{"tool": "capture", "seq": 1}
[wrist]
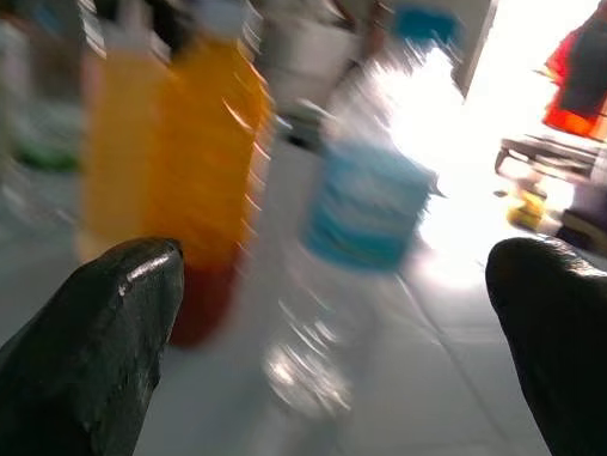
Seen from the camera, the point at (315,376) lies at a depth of twenty-nine centimetres.
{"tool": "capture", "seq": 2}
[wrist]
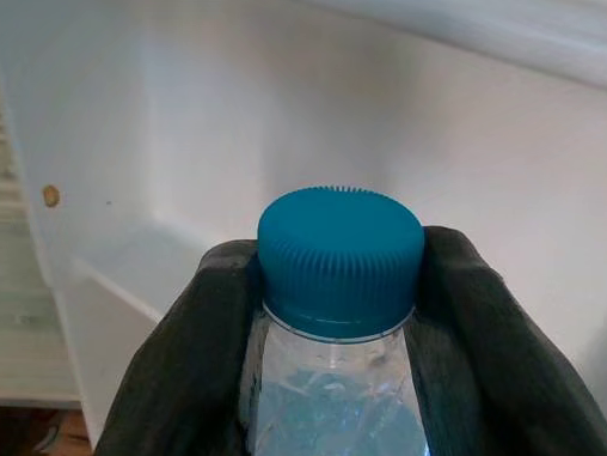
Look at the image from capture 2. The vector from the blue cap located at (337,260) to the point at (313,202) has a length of two centimetres.
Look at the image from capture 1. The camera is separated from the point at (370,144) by twenty-one centimetres.
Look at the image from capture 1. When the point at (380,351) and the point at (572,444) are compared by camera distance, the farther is the point at (380,351).
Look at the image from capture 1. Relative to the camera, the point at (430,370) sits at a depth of thirty-three centimetres.
